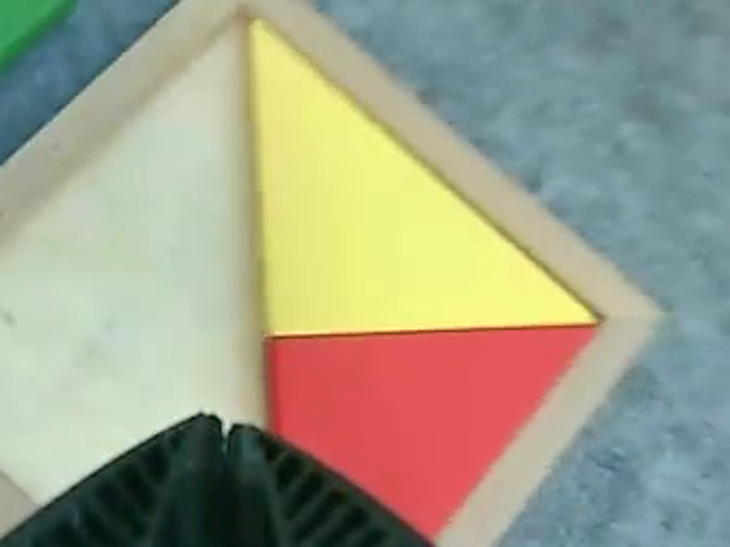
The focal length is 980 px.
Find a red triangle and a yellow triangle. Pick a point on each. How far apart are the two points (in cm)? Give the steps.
Red triangle: at (407, 413), depth ~ 19.1 cm
Yellow triangle: at (374, 248), depth ~ 19.9 cm
Gap across the image ~ 3.3 cm
Depth gap = 19.9 - 19.1 = 0.8 cm
Total distance = sqrt(gap across the image**2 + depth gap**2) = sqrt(3.3**2 + 0.8**2) = 3.4 cm
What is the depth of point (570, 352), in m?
0.20
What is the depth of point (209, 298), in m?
0.20
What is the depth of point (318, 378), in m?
0.19
